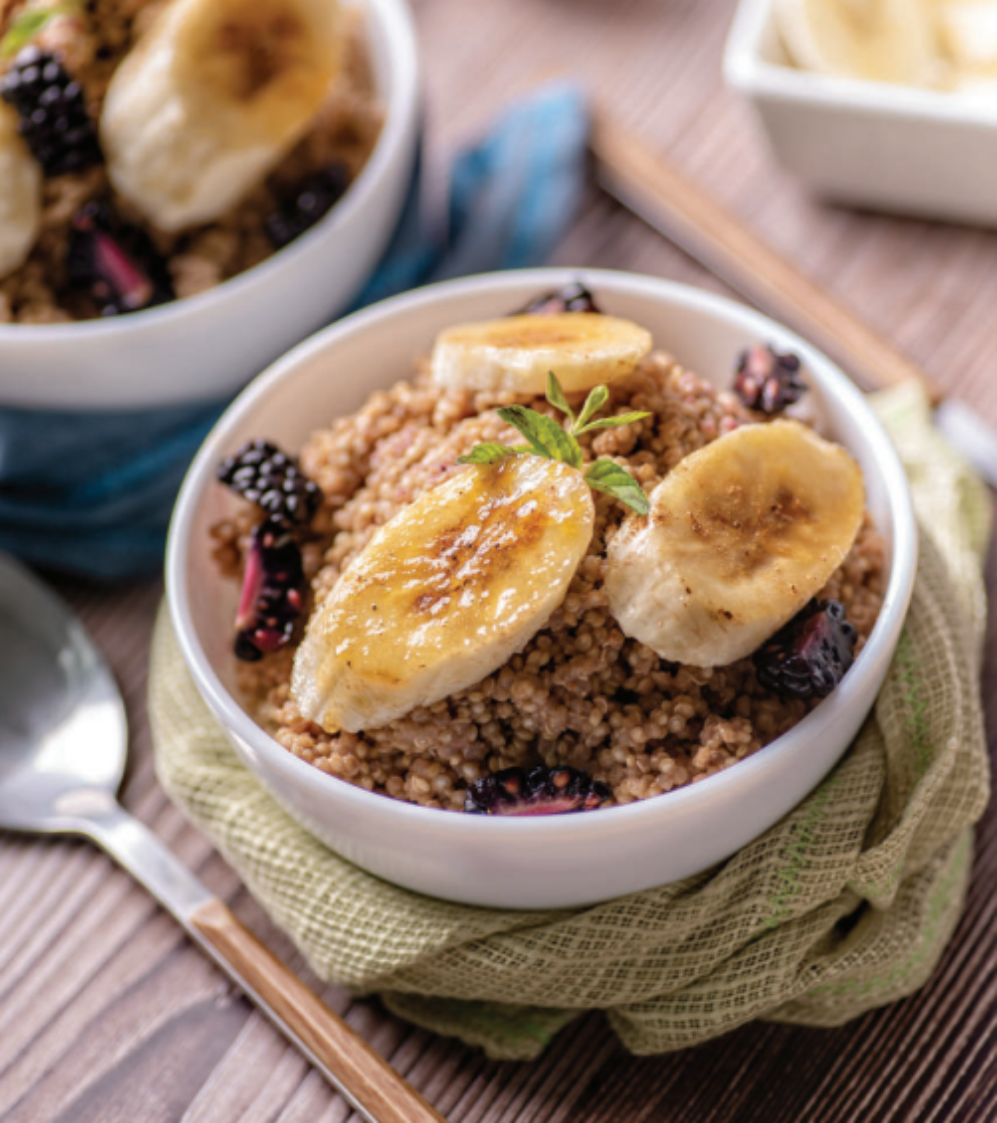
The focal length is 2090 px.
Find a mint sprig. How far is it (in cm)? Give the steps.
Location: (566, 443)
Edge pixels: (498, 415), (643, 490)
Apparent size = √((643 - 498)² + (490 - 415)²) = 163 px
Real size ≈ 2.8 cm
Depth = focal length · real size / apparent size = 2090 · 2.8 / 163 = 35.9 cm
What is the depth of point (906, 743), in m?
0.374
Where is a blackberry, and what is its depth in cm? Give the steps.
Location: (536, 791)
Edge pixels: (468, 795), (607, 789)
Apparent size = √((607 - 468)² + (795 - 789)²) = 139 px
Real size ≈ 2.3 cm
Depth = focal length · real size / apparent size = 2090 · 2.3 / 139 = 34.6 cm
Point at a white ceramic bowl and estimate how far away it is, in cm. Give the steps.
Location: (568, 837)
Edge pixels: (221, 425), (812, 783)
Apparent size = √((812 - 221)² + (783 - 425)²) = 691 px
Real size ≈ 12.0 cm
Depth = focal length · real size / apparent size = 2090 · 12.0 / 691 = 36.3 cm
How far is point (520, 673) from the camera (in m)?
0.348
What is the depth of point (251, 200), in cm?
47.4
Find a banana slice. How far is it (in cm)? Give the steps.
Location: (442, 592)
Edge pixels: (303, 711), (578, 476)
Apparent size = √((578 - 303)² + (711 - 476)²) = 362 px
Real size ≈ 6.0 cm
Depth = focal length · real size / apparent size = 2090 · 6.0 / 362 = 34.6 cm
